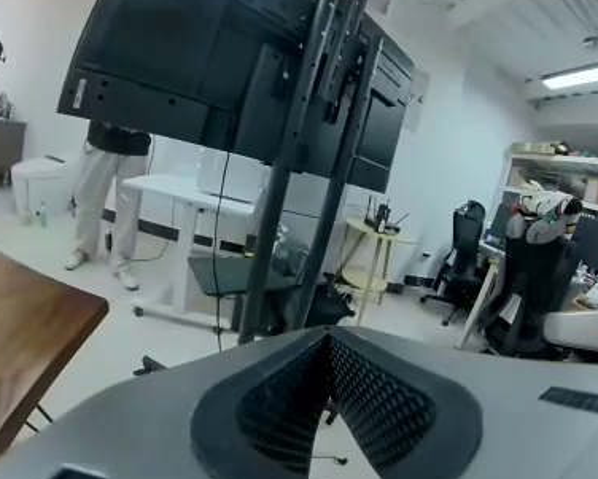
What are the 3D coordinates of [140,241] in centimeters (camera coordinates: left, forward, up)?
(148.4, 209.6, -4.9)

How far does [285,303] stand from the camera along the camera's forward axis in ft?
4.724

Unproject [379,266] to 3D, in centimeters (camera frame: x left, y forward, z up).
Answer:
(-76.3, 223.0, -27.3)

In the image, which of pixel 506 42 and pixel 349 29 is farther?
pixel 506 42

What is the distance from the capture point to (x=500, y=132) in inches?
85.69

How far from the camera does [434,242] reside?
249.1cm

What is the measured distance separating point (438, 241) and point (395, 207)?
0.807 metres

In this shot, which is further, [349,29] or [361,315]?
[361,315]

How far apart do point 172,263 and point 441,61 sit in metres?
3.158

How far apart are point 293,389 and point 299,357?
1.3 centimetres

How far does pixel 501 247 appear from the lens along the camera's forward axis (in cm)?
209.0

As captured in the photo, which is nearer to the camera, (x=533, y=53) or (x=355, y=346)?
(x=355, y=346)

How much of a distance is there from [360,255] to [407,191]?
0.794 meters

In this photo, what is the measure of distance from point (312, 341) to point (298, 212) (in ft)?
5.101

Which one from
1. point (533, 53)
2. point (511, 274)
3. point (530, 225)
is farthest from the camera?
point (533, 53)

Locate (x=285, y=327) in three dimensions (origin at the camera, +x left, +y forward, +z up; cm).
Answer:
(8.8, 145.5, -53.4)

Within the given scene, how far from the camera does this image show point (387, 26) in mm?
1580

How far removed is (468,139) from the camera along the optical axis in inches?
83.22

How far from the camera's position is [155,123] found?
0.463 m

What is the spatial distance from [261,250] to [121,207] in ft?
4.129

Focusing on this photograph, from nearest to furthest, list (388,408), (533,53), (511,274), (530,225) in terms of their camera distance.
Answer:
(388,408)
(530,225)
(511,274)
(533,53)

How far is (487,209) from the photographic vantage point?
248.7 centimetres

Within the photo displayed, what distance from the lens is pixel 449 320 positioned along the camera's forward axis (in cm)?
197.8
